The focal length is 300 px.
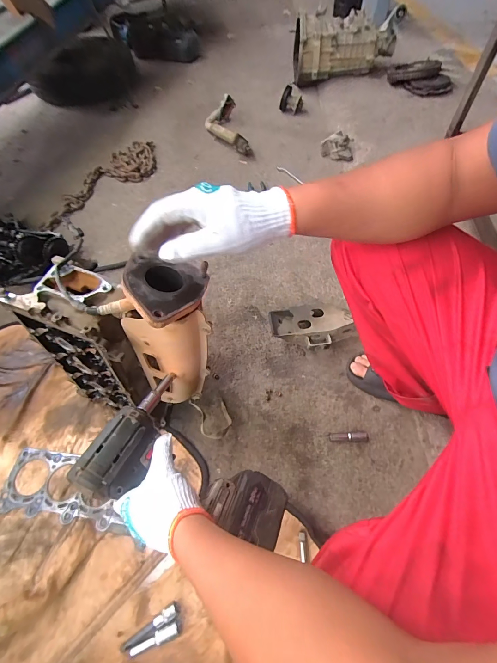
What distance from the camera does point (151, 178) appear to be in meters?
1.271

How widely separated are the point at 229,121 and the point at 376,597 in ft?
5.800

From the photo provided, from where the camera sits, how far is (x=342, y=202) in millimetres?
334

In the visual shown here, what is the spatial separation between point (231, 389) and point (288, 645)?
55.8cm

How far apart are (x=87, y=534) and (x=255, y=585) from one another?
490 millimetres

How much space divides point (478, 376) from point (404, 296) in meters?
0.134

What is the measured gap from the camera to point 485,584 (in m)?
0.250

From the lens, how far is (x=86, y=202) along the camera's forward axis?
1184 millimetres

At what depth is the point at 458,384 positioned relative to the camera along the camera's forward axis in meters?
0.398

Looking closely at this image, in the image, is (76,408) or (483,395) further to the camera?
(76,408)

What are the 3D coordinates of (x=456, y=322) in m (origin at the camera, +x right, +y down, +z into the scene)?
(0.277, -0.011, 0.402)

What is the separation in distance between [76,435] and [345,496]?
23.38 inches

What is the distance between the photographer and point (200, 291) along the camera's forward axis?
419 millimetres

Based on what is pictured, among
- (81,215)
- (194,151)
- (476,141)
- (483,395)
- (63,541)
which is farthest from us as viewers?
(194,151)

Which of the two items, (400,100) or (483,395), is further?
(400,100)

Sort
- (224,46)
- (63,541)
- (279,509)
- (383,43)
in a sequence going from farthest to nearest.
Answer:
(224,46) → (383,43) → (63,541) → (279,509)

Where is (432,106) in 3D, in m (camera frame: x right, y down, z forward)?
(0.834, -1.022, 1.367)

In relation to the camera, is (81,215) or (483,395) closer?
(483,395)

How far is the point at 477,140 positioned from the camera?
0.305 m

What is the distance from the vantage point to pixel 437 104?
136.8 cm

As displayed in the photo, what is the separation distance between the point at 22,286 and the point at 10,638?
80.0 cm

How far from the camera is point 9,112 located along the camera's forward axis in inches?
60.14

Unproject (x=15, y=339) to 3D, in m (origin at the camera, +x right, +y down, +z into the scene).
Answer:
(-0.628, 0.021, 0.811)
